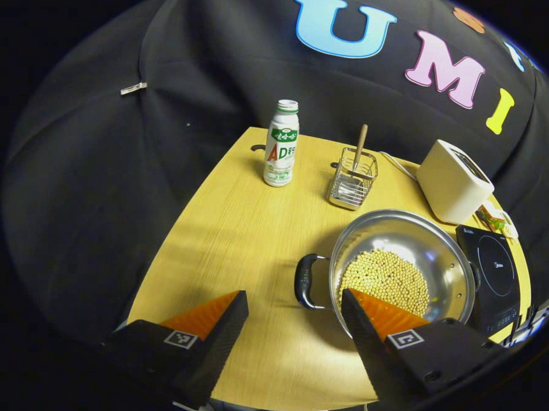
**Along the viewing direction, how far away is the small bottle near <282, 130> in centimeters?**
approx. 31.9 centimeters

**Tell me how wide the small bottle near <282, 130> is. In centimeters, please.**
approx. 5.4 centimeters

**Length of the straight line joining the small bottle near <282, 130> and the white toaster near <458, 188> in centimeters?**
approx. 43.0 centimeters

